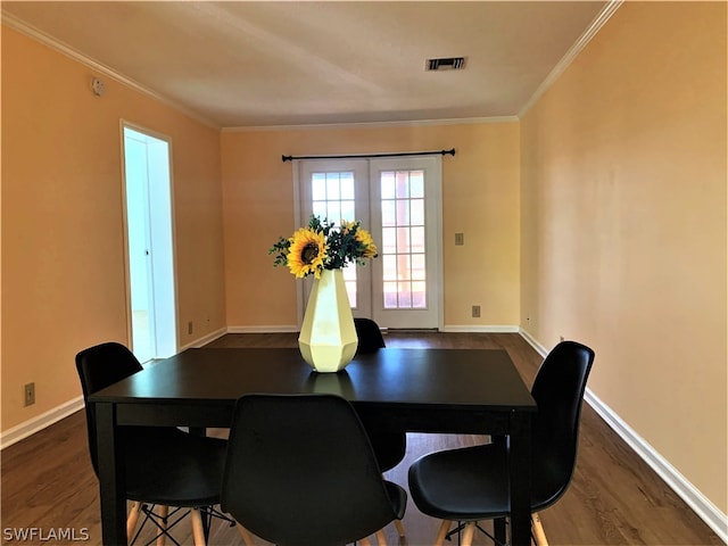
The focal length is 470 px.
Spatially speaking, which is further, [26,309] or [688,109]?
[26,309]

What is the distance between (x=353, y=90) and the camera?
4195 mm

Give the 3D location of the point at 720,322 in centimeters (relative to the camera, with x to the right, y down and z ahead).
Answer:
(136, 19, 179)

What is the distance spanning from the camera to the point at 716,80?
5.82 feet

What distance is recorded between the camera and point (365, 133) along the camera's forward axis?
5.55 meters

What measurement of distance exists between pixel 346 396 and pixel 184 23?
8.52 ft

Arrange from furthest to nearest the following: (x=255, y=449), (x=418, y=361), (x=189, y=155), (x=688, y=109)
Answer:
(x=189, y=155)
(x=688, y=109)
(x=418, y=361)
(x=255, y=449)

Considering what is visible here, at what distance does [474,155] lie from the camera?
17.9ft

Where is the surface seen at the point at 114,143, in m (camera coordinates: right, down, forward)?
(-1.94, -1.00, 3.65)

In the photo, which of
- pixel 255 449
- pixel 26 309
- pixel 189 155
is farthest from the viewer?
pixel 189 155

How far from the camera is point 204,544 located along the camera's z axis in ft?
4.68

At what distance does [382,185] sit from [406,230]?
60 cm

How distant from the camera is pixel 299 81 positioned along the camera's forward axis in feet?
12.9

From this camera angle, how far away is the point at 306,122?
5.40 metres

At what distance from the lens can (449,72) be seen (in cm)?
376

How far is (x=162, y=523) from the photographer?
6.05 feet

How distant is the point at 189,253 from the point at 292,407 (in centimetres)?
422

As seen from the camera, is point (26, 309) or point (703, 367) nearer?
point (703, 367)

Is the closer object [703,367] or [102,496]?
[102,496]

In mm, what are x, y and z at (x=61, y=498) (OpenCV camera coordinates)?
(-1354, 1013, 2107)

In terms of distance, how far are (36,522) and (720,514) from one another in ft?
8.84

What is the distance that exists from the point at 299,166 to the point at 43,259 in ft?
10.5

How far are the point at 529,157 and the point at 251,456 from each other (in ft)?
15.1
